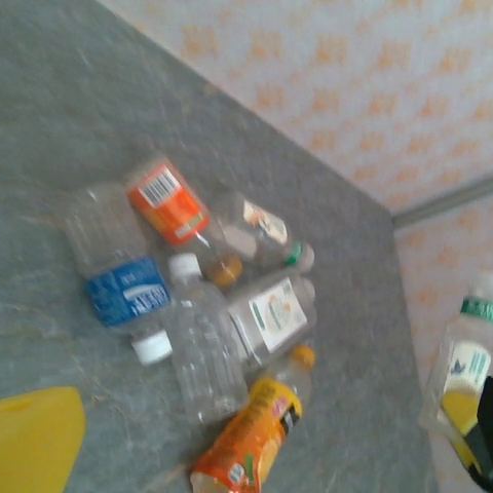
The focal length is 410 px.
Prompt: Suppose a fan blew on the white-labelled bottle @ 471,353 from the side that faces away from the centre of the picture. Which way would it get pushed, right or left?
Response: left

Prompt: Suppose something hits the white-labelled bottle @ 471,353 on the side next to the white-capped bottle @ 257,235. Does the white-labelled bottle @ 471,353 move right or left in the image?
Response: right

